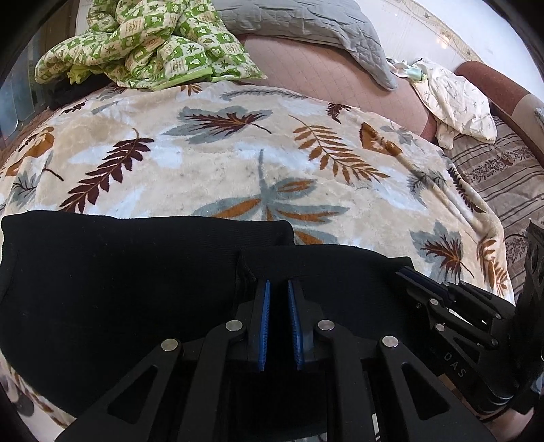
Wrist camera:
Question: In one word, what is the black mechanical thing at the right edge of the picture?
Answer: Gripper

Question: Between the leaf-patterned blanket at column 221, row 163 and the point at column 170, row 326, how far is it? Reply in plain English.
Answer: I get 16.8 cm.

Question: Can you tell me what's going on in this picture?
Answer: A black robotic gripper is reaching over dark folded fabric lying on a light cover printed with brown and grey leaves, with more crumpled cloth behind it.

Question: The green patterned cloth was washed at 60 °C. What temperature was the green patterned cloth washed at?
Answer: 60 °C

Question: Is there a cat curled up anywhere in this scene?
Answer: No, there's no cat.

